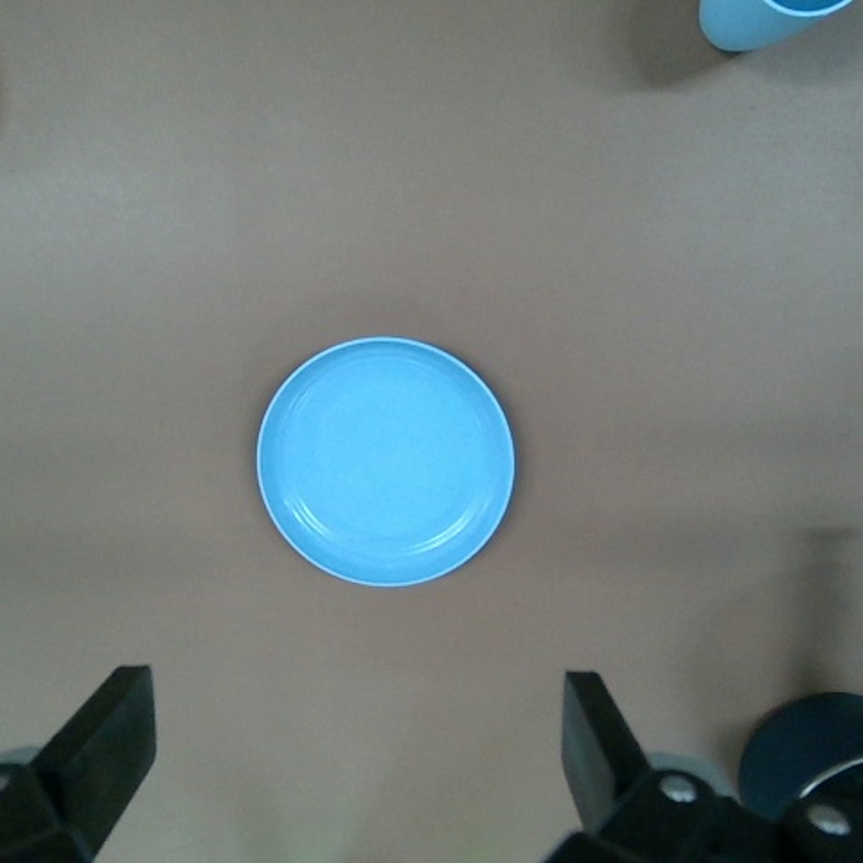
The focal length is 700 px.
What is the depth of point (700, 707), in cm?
60.1
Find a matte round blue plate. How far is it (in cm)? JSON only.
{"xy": [385, 461], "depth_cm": 55.6}
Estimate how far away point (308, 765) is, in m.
0.63
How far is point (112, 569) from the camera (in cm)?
59.3
